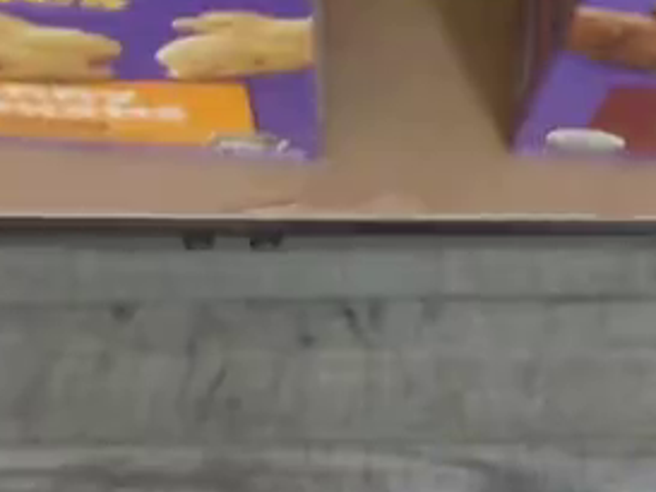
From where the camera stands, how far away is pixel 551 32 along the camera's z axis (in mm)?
331

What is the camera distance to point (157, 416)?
477mm

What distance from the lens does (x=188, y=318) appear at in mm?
483

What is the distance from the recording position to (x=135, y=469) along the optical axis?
474 mm

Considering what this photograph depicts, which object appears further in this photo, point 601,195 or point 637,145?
point 601,195

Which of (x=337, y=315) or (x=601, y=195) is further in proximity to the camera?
(x=337, y=315)

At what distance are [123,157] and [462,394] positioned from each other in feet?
0.46

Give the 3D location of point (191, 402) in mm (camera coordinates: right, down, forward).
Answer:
(-45, 52, 478)

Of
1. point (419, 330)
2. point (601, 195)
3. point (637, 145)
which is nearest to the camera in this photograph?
point (637, 145)

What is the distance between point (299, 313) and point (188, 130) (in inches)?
4.50

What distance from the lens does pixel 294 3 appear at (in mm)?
283

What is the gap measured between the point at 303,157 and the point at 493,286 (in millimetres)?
99

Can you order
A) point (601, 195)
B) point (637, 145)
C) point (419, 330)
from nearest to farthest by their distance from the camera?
point (637, 145) → point (601, 195) → point (419, 330)

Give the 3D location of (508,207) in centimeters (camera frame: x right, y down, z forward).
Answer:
(5.2, -1.1, 41.9)

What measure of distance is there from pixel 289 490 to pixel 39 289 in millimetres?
106

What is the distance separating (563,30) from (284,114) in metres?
0.08

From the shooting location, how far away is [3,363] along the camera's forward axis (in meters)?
0.48

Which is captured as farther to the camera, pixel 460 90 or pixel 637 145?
pixel 460 90

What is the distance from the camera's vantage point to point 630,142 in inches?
15.27

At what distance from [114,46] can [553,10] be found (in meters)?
0.10

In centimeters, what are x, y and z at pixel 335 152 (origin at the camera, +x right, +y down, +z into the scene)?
(0.2, -2.7, 42.1)

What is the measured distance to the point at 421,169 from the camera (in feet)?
1.38

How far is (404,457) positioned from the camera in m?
0.47
